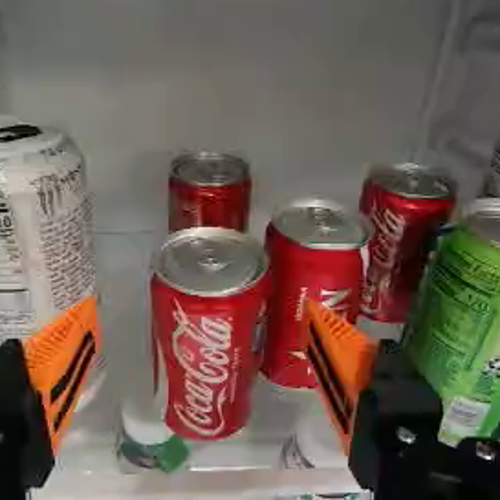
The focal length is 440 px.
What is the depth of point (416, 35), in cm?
37.7
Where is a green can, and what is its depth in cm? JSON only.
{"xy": [495, 293], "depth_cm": 18.6}
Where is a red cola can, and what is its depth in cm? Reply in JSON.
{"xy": [209, 185], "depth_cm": 27.9}
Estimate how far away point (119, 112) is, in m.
0.398
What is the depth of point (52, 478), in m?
0.223
